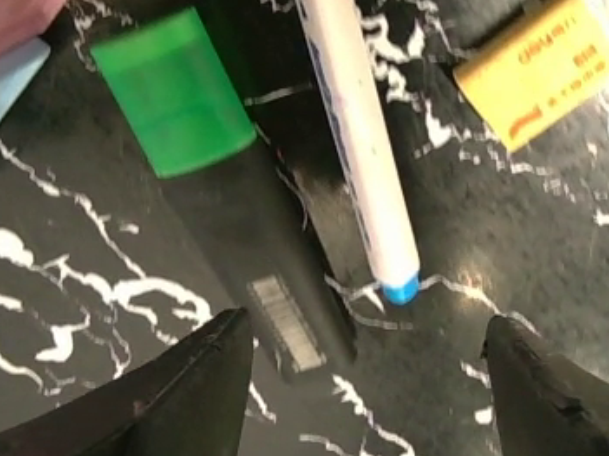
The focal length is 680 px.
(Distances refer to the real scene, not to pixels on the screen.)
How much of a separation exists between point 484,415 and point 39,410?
0.467ft

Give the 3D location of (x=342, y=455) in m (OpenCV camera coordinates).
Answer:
(0.013, 0.076, 0.224)

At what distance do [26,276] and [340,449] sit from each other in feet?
0.36

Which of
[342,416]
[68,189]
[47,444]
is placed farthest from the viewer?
[342,416]

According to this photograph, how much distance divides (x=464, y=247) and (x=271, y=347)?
0.06m

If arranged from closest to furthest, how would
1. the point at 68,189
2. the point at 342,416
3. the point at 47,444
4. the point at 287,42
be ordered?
1. the point at 47,444
2. the point at 287,42
3. the point at 68,189
4. the point at 342,416

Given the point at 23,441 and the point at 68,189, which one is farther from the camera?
the point at 68,189

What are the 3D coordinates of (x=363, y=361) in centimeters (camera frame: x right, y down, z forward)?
(1.8, 4.1, 20.5)

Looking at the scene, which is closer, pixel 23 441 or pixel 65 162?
pixel 23 441

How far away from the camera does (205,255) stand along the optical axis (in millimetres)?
178

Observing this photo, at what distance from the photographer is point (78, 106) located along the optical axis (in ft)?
0.57

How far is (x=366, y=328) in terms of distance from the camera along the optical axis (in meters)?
0.20

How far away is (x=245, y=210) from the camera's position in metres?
0.17

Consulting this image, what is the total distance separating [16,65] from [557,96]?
11.9 cm

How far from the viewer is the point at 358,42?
15.4 centimetres

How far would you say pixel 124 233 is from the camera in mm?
191

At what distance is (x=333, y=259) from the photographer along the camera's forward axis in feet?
0.62

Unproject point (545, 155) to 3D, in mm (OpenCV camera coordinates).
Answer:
(62, -19, 170)

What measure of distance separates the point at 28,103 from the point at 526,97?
122 mm

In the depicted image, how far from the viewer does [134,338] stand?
208mm

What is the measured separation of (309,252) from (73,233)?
0.214 feet

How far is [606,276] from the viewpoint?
18.4 cm
